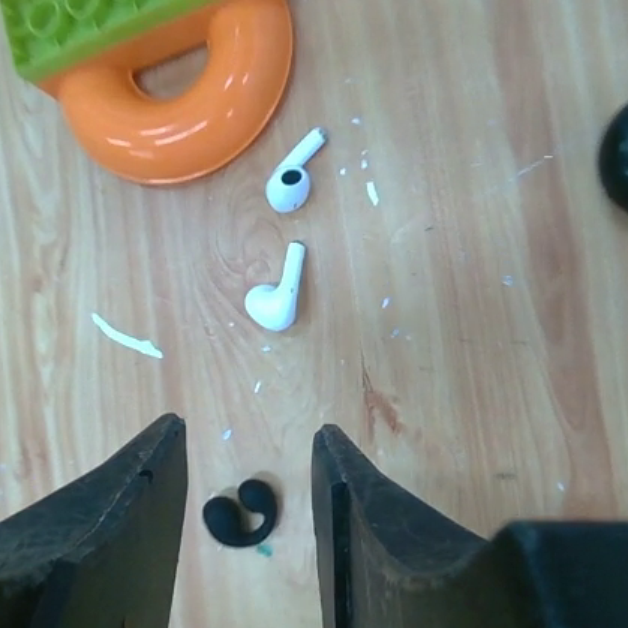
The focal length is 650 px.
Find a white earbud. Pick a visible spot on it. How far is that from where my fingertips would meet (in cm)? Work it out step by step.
Where the fingertips would meet: at (246, 434), depth ≈ 14.9 cm
White earbud: at (290, 180), depth ≈ 22.3 cm
Ahead = object depth - fingertip depth = 22.3 - 14.9 = 7.4 cm
Right of the fingertips ≈ 1.2 cm
Down from the fingertips ≈ -7.9 cm
Total distance = sqrt(ahead^2 + right^2 + down^2) = sqrt(7.4^2 + 1.2^2 + (-7.9)^2) = 10.9 cm
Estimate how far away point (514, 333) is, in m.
0.211
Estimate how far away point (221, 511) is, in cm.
22.7
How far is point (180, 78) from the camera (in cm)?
24.4
